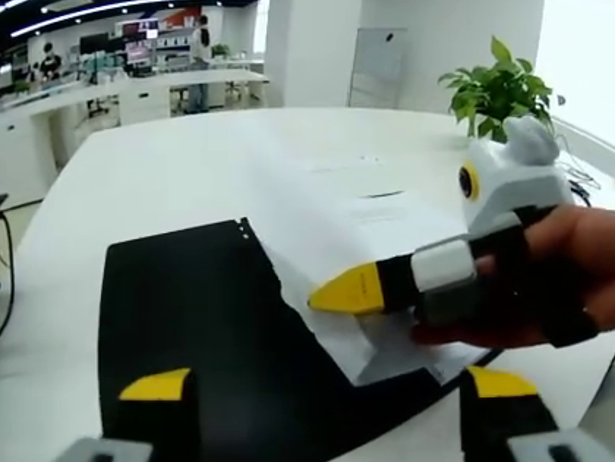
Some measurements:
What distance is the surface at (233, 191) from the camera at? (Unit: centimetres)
The depth is 49.3 centimetres.

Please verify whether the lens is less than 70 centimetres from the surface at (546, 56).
nope

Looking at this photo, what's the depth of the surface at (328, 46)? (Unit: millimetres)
It's roughly 2640 millimetres from the lens.

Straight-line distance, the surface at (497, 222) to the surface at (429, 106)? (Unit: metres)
That's roughly 3.087 metres.

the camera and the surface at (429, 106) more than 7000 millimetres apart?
nope

